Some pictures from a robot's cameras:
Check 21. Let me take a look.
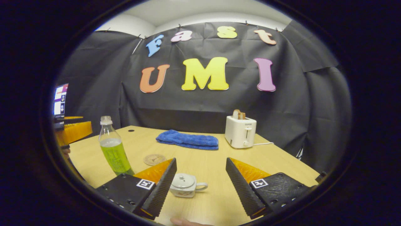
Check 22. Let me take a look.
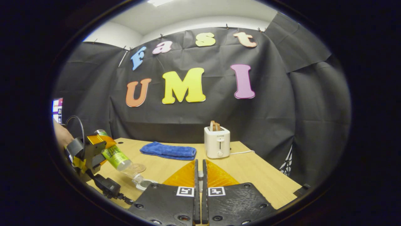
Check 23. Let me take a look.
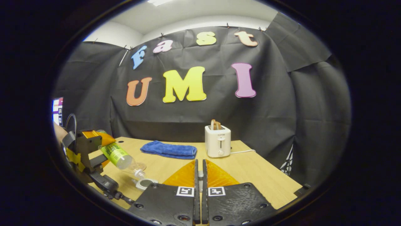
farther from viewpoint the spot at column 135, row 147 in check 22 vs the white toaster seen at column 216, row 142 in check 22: spot at column 135, row 147 in check 22
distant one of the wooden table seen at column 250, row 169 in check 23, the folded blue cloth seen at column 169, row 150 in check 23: folded blue cloth
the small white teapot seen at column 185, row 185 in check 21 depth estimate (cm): 14.5
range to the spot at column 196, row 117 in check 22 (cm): 70.6
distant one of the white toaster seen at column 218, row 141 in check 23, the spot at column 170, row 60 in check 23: spot at column 170, row 60 in check 23
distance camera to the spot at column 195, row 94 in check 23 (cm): 70.9
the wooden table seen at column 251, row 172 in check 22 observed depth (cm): 29.9
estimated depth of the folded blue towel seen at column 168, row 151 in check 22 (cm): 51.4
